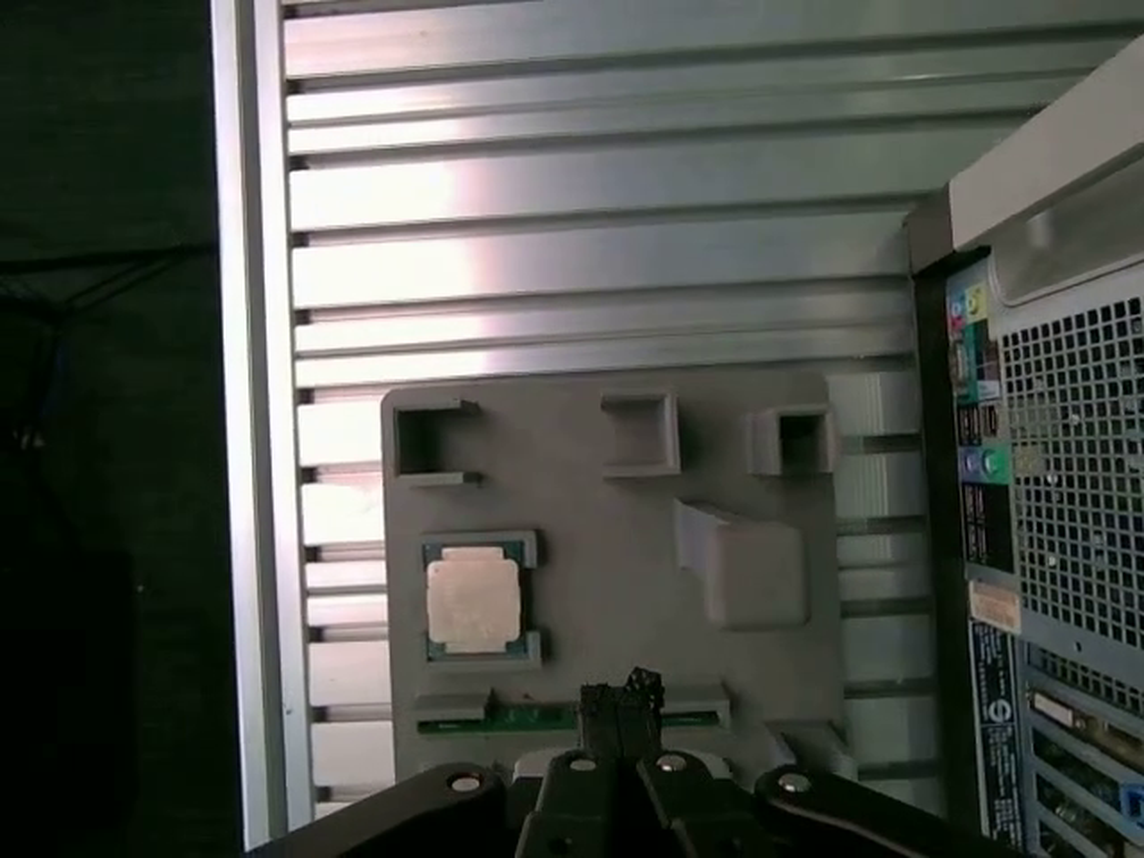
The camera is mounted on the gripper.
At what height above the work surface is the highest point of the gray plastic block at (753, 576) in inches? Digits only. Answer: 5.8
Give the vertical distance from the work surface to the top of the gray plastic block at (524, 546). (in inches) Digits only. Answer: 0.8
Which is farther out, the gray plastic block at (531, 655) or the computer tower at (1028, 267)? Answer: gray plastic block
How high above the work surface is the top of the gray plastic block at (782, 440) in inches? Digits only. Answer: 1.8
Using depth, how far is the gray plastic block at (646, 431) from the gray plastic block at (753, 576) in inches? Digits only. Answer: 5.8
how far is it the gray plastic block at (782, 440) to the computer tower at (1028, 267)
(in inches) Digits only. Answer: 4.8
